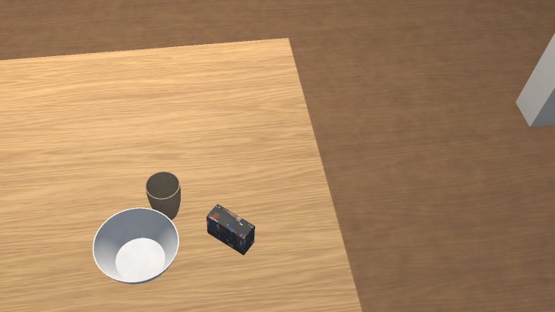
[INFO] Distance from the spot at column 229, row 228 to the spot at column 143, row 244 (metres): 0.167
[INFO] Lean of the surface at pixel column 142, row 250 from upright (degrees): 90
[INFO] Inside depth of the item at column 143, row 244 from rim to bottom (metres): 0.057
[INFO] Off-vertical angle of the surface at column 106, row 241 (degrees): 26
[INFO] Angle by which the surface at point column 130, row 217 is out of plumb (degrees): 23
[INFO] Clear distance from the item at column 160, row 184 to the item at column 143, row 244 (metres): 0.007
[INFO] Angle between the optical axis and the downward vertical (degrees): 39
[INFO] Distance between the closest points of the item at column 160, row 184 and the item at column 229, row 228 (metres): 0.061
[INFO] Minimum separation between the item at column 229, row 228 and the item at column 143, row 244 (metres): 0.058
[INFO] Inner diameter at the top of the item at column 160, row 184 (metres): 0.059
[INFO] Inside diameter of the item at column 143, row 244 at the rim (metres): 0.144
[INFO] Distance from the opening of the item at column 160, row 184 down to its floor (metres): 0.087
